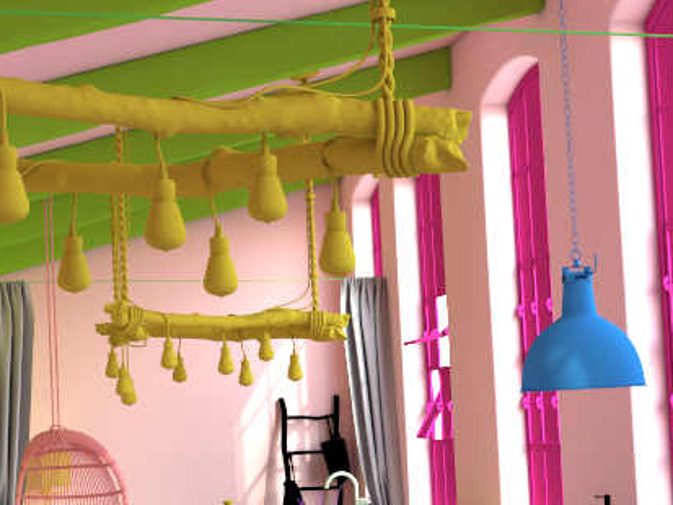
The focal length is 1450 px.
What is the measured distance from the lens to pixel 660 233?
7095mm

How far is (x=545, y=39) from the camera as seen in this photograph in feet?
26.7

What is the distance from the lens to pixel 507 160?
9476mm

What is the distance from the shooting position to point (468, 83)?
9.71 metres

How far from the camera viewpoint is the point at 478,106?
9.49 m

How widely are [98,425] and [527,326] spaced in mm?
5598

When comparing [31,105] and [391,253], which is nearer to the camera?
[31,105]

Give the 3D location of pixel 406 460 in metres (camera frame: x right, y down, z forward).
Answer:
(0.57, 1.70, 11.79)

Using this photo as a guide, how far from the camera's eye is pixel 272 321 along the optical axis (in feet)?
30.3

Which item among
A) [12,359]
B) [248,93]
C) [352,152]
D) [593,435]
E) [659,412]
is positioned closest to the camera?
[352,152]

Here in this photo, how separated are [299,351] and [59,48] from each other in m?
7.32

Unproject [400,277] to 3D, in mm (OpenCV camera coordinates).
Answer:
(527, 209, 11932)

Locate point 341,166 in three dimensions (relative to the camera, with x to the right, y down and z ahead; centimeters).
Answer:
(2, -23, 391)

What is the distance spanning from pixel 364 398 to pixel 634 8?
563cm

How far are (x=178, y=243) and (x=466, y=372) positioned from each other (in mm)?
6511

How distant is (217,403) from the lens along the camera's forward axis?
45.2ft

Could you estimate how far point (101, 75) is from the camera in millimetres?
7635

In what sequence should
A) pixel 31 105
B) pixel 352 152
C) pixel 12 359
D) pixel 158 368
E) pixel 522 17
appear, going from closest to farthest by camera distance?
pixel 31 105
pixel 352 152
pixel 522 17
pixel 12 359
pixel 158 368

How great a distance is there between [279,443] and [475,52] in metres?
5.53

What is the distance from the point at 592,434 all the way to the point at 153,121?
4546mm

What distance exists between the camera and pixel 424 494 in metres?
11.8

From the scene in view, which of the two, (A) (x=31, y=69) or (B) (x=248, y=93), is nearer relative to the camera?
(A) (x=31, y=69)

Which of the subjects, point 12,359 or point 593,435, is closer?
point 593,435
